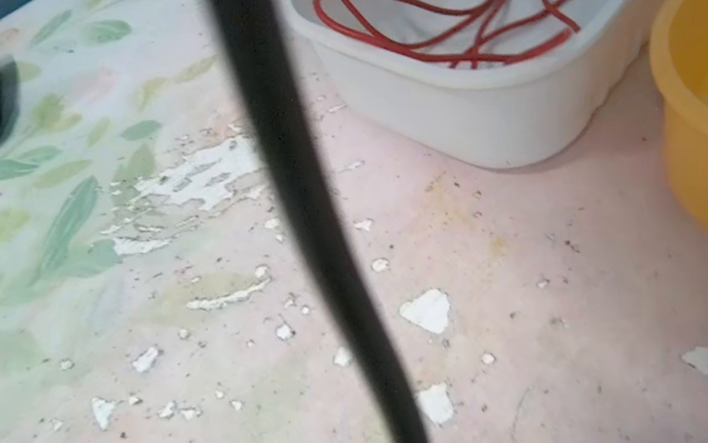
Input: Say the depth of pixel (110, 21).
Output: About 18.1in
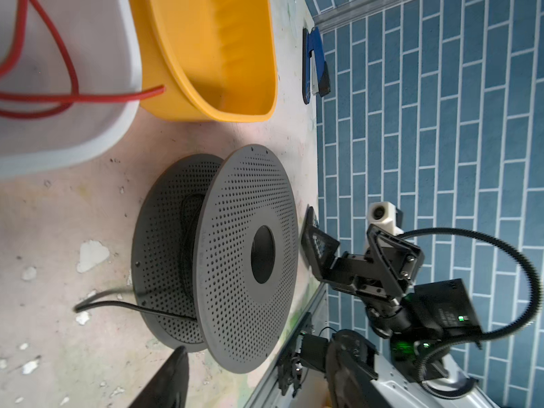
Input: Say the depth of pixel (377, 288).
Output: About 12.0in
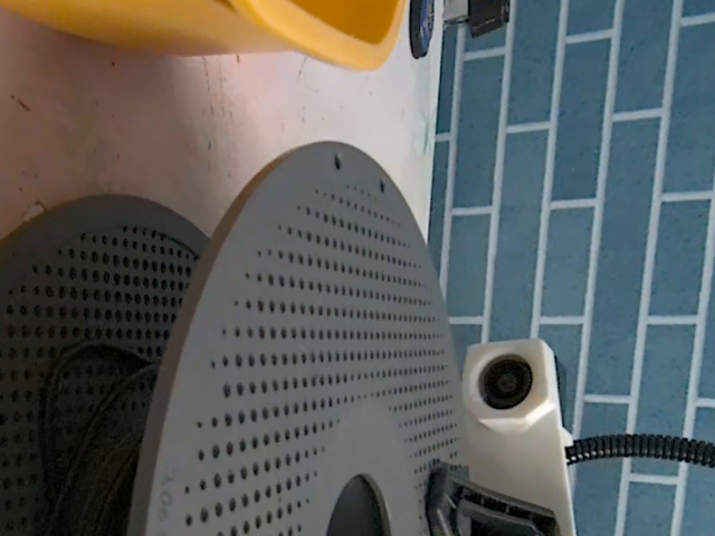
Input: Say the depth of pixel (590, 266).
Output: About 29.1in
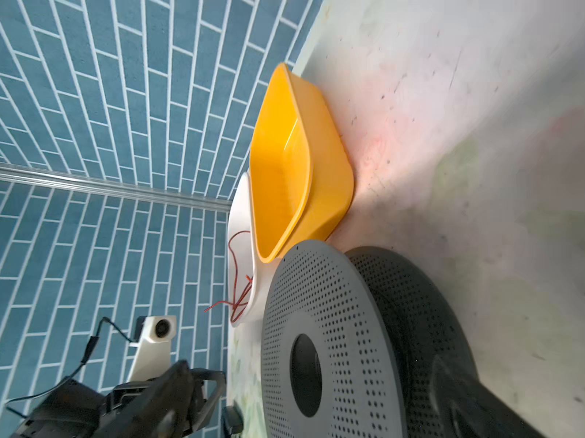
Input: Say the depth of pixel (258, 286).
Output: About 13.4in
